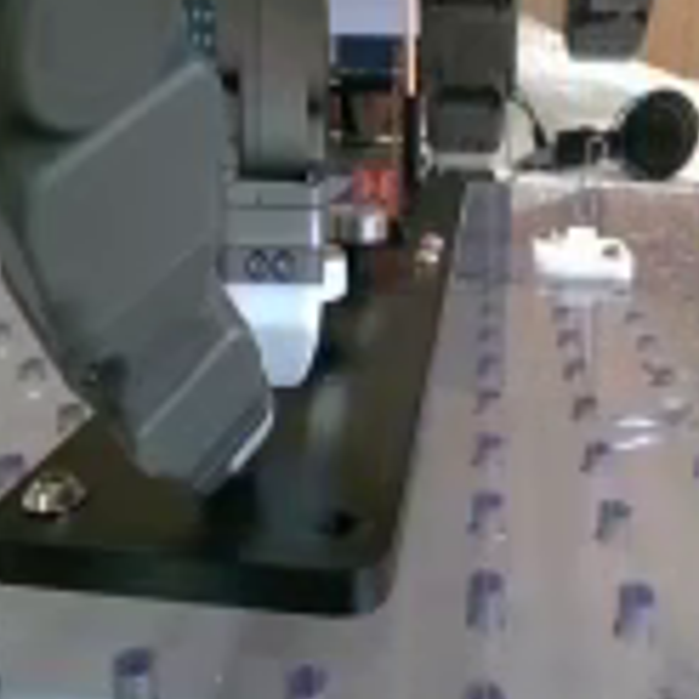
From the camera's viewpoint, the closer of the spot at (508, 514) and the spot at (93, 383) is the spot at (93, 383).
Measured point to point, the black bar seen at (213, 537) and the spot at (127, 332) are 4.7cm apart.
Looking through the camera, the small shiny metal fitting seen at (53, 497) is about 13.8cm away.
From the viewpoint of this photo, the black bar seen at (213, 537) is 13.0cm away.
The spot at (383, 571) and the spot at (304, 451) differ in depth, and the closer of them is the spot at (383, 571).
The range from the camera to the spot at (127, 332) is 9.0cm.
